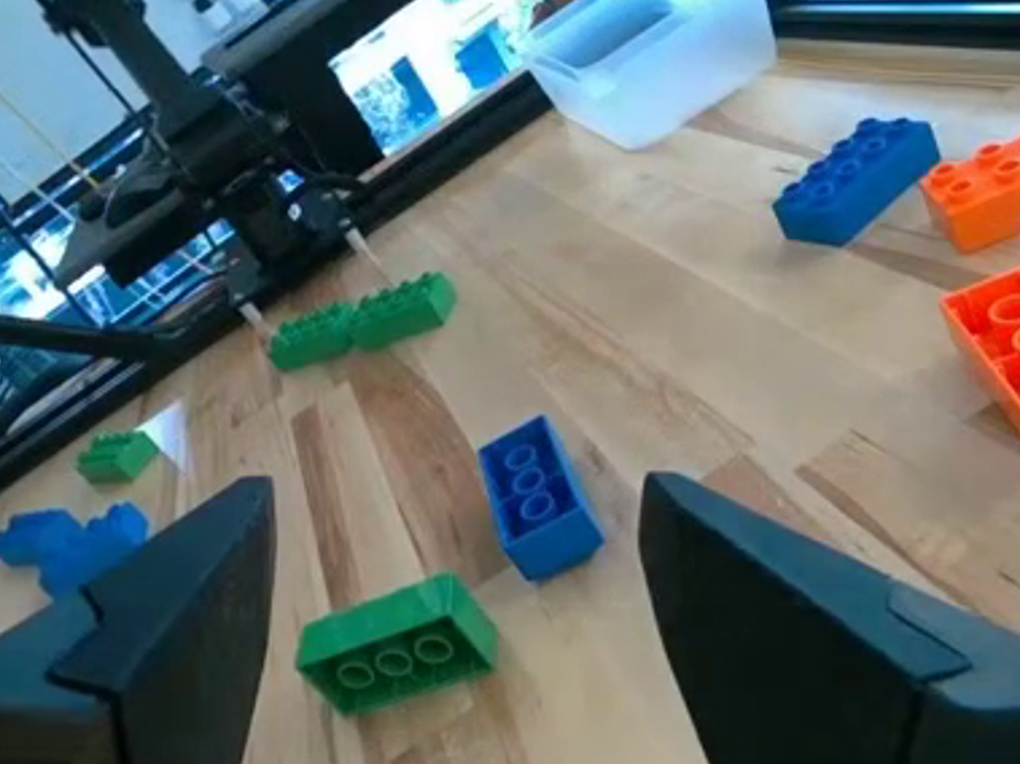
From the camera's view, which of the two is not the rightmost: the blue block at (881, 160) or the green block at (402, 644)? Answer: The green block.
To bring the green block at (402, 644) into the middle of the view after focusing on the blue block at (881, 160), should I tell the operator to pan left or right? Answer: Left.
